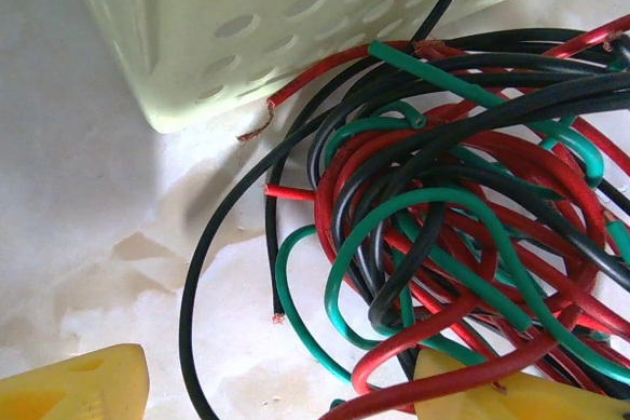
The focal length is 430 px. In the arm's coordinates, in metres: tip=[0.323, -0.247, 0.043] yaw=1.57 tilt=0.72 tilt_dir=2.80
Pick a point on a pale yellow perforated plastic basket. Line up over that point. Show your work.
Pale yellow perforated plastic basket: pixel (209, 31)
Spot straight below the gripper: (253, 355)
Gap right in the image ≈ -0.022 m
Gap up in the image ≈ 0.058 m
Image right, in the arm's axes = (cos(yaw), sin(yaw)) = (cos(1.57), sin(1.57)) = (0.001, 1.000)
Image up, in the arm's axes = (-sin(yaw), cos(yaw)) = (-1.000, 0.001)
Move = gap right × image right + gap up × image up = -0.022 × (0.001, 1.000) + 0.058 × (-1.000, 0.001) = (-0.058, -0.022) m
New position = tip + move = (0.323, -0.247) + (-0.058, -0.022) = (0.265, -0.269) m
Length of the move = √((-0.058)² + (-0.022)²) = 0.062 m
Lined up before moving (within 0.02 m)? 0.062 ≥ 0.02, so no
